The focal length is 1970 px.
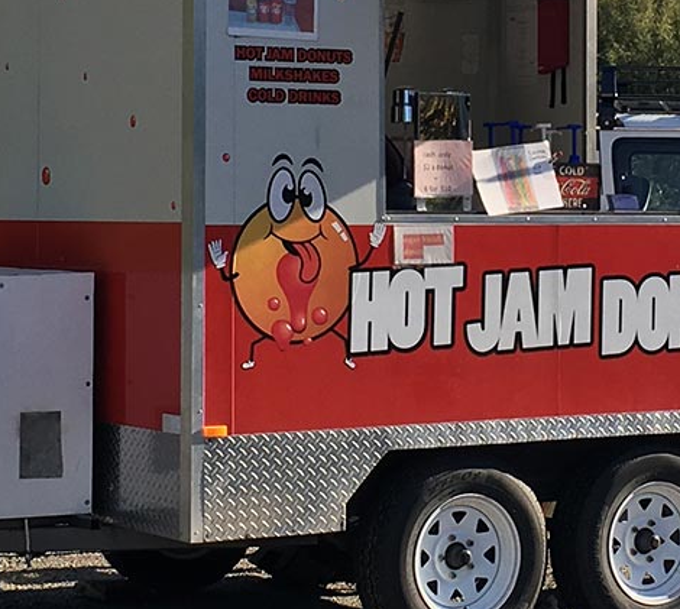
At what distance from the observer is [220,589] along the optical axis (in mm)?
9609

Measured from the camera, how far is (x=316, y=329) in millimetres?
7789

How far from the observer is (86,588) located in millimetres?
9282

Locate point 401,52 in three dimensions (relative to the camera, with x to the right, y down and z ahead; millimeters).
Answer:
(337, -1381, 10742)

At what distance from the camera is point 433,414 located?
8023 mm

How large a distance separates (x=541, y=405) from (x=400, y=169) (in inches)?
46.3

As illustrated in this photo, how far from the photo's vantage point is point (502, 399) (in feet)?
26.8

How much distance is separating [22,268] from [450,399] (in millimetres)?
1994

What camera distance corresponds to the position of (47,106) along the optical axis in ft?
27.9

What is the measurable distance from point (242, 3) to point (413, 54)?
3326mm

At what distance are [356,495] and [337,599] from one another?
1297 millimetres

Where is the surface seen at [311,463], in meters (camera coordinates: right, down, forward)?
(-0.11, 0.63, 7.81)

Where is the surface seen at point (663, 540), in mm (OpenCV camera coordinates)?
(1410, 1028, 8587)

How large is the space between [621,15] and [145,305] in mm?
19172

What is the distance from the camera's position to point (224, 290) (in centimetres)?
758

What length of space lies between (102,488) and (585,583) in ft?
6.78

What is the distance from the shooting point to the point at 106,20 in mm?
8039

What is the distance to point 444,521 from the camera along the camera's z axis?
807cm

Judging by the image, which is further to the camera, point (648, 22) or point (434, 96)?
point (648, 22)

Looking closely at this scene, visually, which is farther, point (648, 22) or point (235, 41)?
point (648, 22)
